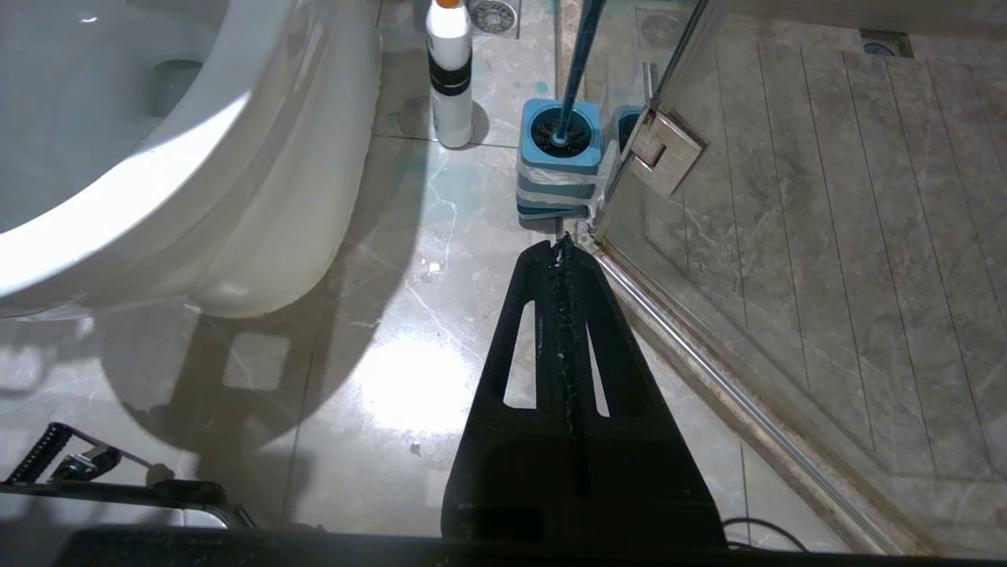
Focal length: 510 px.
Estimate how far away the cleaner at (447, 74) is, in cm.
67.6
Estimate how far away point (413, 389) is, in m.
0.69
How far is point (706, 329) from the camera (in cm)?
66.7
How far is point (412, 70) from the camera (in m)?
0.87
